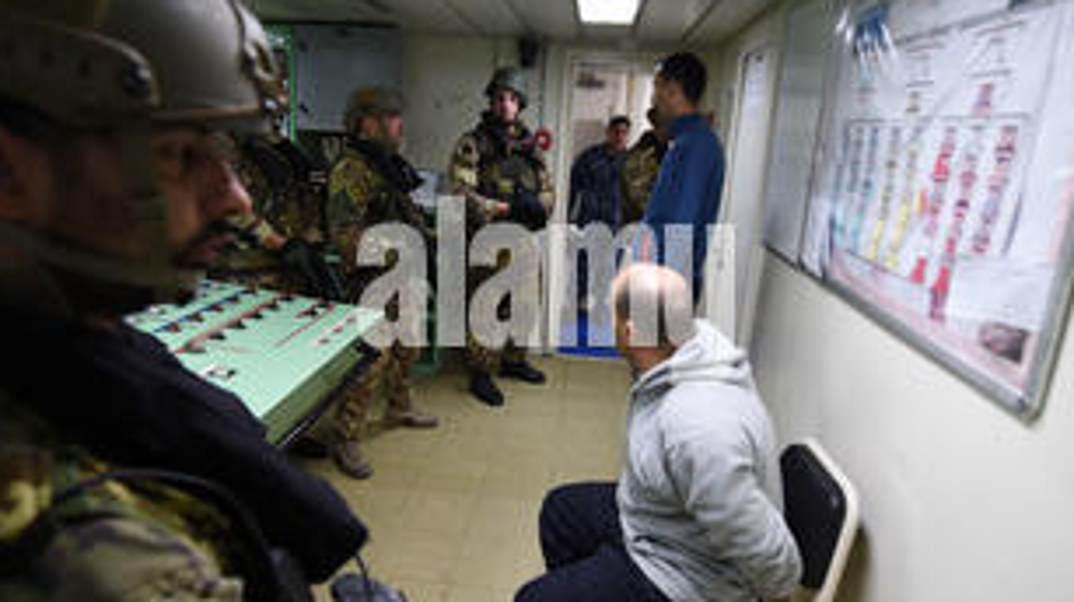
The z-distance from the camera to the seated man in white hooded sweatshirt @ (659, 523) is 1.68 m.
